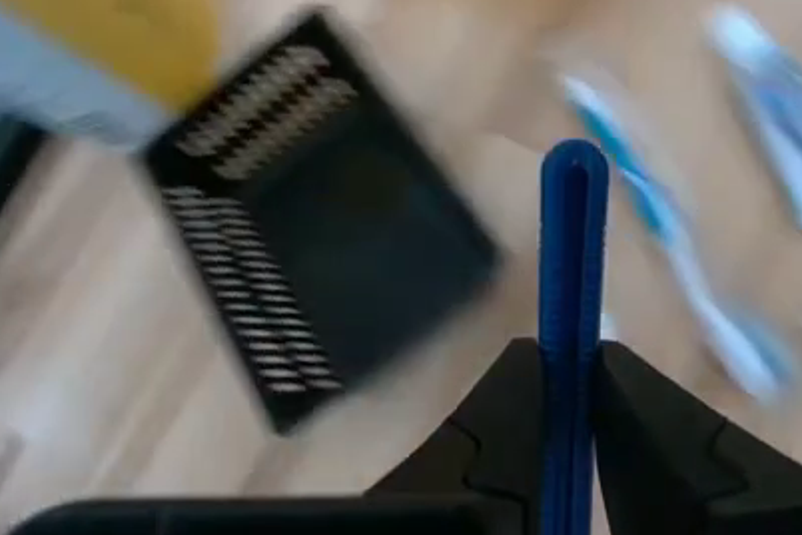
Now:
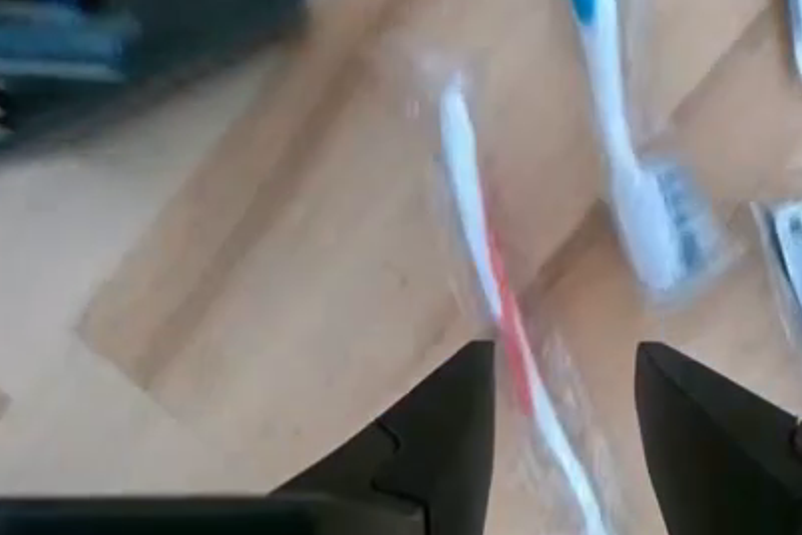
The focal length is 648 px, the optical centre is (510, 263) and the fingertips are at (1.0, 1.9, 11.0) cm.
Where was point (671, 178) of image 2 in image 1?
[748, 323]
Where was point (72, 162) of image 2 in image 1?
[365, 398]
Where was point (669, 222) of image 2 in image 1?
[756, 354]
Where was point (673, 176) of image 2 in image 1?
[749, 322]
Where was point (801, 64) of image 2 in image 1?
out of view
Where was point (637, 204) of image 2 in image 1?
[731, 346]
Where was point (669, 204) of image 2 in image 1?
[752, 342]
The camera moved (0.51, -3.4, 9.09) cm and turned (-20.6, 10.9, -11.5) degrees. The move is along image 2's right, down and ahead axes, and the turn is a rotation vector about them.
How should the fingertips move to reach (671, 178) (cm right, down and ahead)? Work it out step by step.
Match in image 1: (748, 323)
Lens distortion: small
With the camera's turn undone = (748, 323) rotated by (20.6, -10.9, 11.5) degrees = (626, 123)
Disparity in y = 123 − 178 = -55 px
Pixels from centre = 123 − 263 = -140 px
Depth = (focal length × move down − pixels from centre × move ahead) ÷ disparity = (648 × (-3.4) − (-140) × 9.09) ÷ (-55) = (-2203.2 − (-1272.6)) ÷ (-55) = -930.6 ÷ (-55) = 16.9 cm
Right of the camera = (x − centre x) × depth ÷ focal length = (671 − 510) × 16.9 ÷ 648 = 4.2 cm
Down from the camera = (y − centre y) × depth ÷ focal length = (178 − 263) × 16.9 ÷ 648 = -2.2 cm
Offset = (right, down, depth) − fingertips = (4.2, -2.2, 16.9) − (1.0, 1.9, 11.0) = (3.2, -4.1, 5.9) cm
Would closing now pinch that exact spot? no
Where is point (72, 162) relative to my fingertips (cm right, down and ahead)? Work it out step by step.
Match in image 1: (365, 398)
Lens distortion: small
With the camera's turn undone = (365, 398) rotated by (20.6, -10.9, 11.5) degrees = (226, 117)
Disparity in x = 226 − 72 = 154 px
Pixels from centre = 226 − 510 = -284 px
Depth = (focal length × move right − pixels from centre × move ahead) ÷ disparity = (648 × 0.51 − (-284) × 9.09) ÷ 154 = (330.48 − (-2581.56)) ÷ 154 = 2912.04 ÷ 154 = 18.9 cm
Right of the camera = (x − centre x) × depth ÷ focal length = (72 − 510) × 18.9 ÷ 648 = -12.8 cm
Down from the camera = (y − centre y) × depth ÷ focal length = (162 − 263) × 18.9 ÷ 648 = -2.9 cm
Offset = (right, down, depth) − fingertips = (-12.8, -2.9, 18.9) − (1.0, 1.9, 11.0) = (-13.8, -4.8, 7.9) cm
Would closing now pinch that exact spot? no
